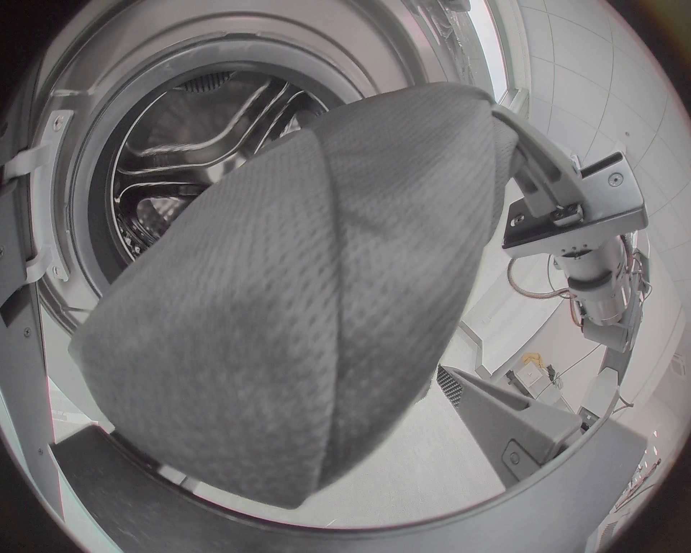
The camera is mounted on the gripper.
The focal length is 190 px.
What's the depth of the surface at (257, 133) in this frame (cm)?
It's about 29.4 cm away.
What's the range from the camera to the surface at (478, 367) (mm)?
About 1259 mm from the camera.
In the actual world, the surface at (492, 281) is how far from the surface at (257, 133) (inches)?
It's about 87.0 in.
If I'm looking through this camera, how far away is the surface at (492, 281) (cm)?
Approximately 165.7 cm.
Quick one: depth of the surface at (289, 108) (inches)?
Depth: 11.7 in.
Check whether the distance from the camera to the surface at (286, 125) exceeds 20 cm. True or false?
true
